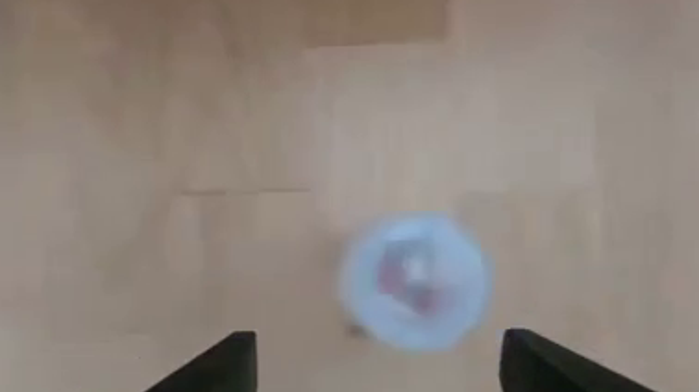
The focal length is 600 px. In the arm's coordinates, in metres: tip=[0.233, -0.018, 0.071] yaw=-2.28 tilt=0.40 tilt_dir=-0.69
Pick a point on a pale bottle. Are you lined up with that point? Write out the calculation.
Pale bottle: pixel (415, 278)
Spot straight below the gripper: (354, 320)
Offset right in the picture ≈ 0.019 m
Offset up in the picture ≈ 0.013 m
Picture right, in the arm's axes = (cos(yaw), sin(yaw)) = (cos(-2.28), sin(-2.28)) = (-0.651, -0.759)
Picture up, in the arm's axes = (-sin(yaw), cos(yaw)) = (0.759, -0.651)
Move = offset right · picture right + offset up · picture up = 0.019 · (-0.651, -0.759) + 0.013 · (0.759, -0.651) = (-0.003, -0.023) m
Target = tip + move = (0.233, -0.018) + (-0.003, -0.023) = (0.230, -0.041) m
Length of the move = √((-0.003)² + (-0.023)²) = 0.023 m
Lined up (within 0.02 m)? 0.023 ≥ 0.02, so no
